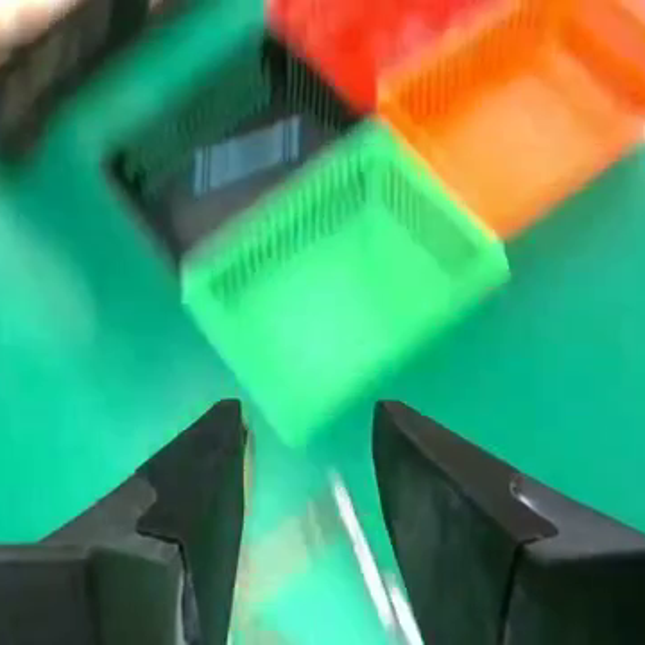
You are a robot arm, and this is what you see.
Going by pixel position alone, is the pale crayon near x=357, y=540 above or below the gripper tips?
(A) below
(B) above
A
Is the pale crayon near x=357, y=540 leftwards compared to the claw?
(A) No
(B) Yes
A
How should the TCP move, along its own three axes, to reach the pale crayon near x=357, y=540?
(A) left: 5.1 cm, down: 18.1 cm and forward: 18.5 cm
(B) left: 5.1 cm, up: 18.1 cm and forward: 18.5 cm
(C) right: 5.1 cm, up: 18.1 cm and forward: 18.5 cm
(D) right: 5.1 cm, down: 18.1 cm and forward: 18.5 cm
D
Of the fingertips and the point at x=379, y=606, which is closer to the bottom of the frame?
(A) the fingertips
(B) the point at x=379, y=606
B
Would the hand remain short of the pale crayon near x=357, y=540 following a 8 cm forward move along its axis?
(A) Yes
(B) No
A
